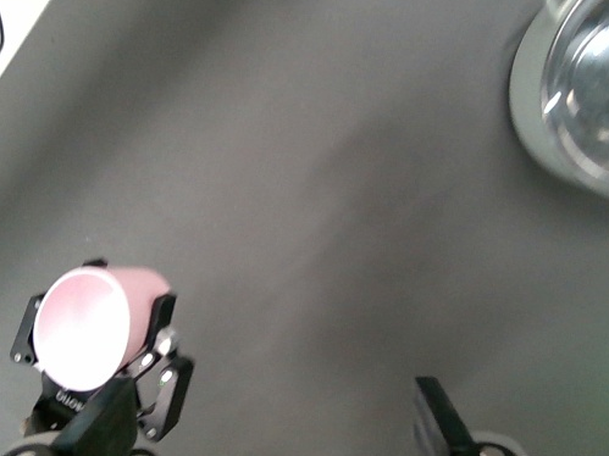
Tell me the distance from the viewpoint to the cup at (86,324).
I'd say 365 millimeters.

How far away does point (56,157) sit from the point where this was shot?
692 millimeters.

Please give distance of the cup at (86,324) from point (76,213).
Around 404 millimeters.

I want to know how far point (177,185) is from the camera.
That's 676 millimeters.

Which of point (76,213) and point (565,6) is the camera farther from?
Point (76,213) sits farther back.

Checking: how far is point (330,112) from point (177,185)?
Around 241 millimeters.

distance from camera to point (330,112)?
It's 616 millimeters away.

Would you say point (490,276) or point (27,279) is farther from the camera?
Probably point (27,279).

